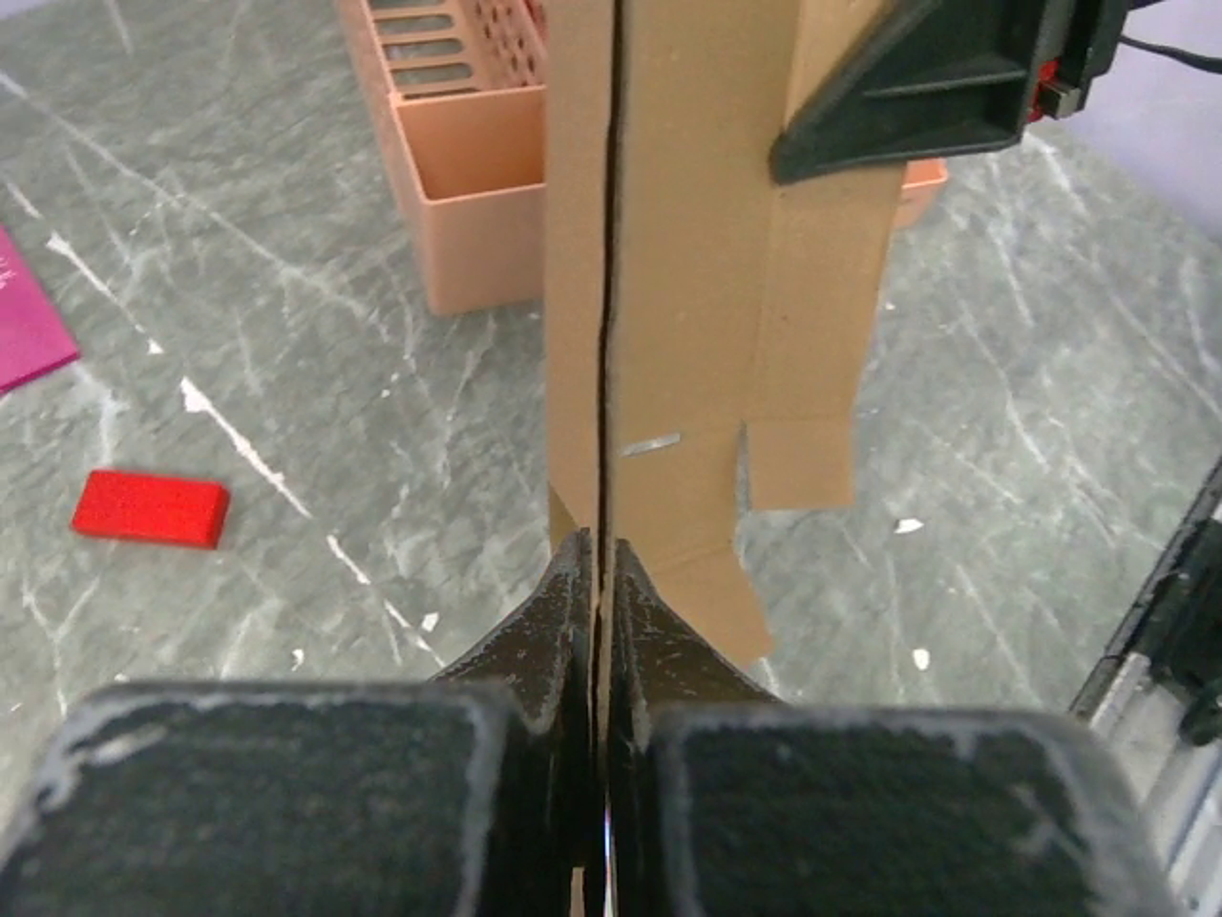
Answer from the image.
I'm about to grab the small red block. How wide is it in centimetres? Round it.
approximately 3 cm
